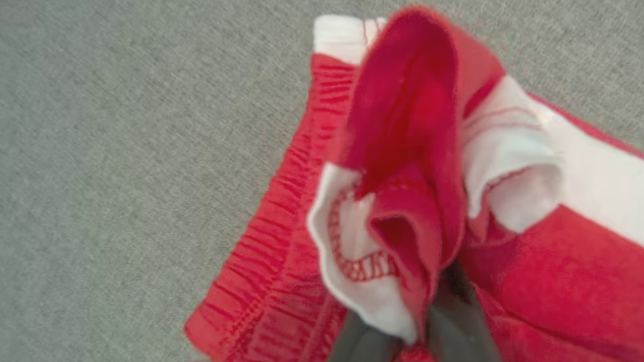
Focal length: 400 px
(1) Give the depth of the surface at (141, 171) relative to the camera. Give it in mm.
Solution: 164 mm
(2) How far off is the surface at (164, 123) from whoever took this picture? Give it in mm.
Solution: 161 mm
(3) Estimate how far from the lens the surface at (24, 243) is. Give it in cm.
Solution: 18 cm
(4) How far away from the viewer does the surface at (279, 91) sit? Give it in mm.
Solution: 148 mm
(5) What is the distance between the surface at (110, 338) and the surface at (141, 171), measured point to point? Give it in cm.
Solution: 7 cm
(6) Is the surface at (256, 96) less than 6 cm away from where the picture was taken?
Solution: no
